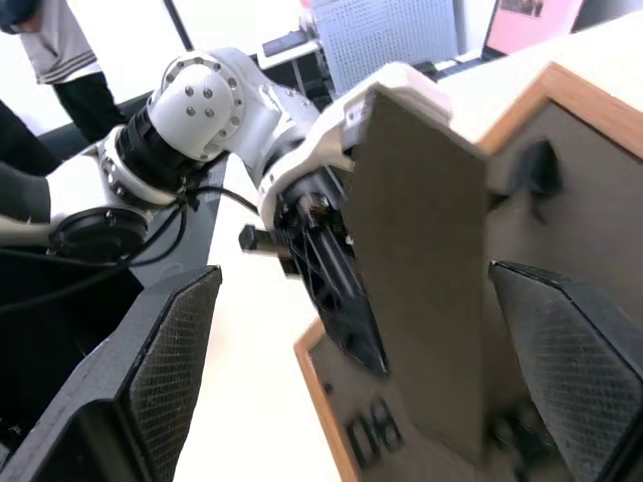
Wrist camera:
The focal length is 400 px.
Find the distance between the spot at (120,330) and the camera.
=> The camera is 2.7 inches from the spot at (120,330).
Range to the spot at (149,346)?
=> Estimated at 2.5 inches.
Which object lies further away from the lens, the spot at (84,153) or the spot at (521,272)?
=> I'd go with the spot at (84,153).
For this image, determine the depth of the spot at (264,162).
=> I'd say 9.7 inches.
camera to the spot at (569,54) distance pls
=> About 23.5 inches.
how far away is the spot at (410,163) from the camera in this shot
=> Its depth is about 3.8 inches.
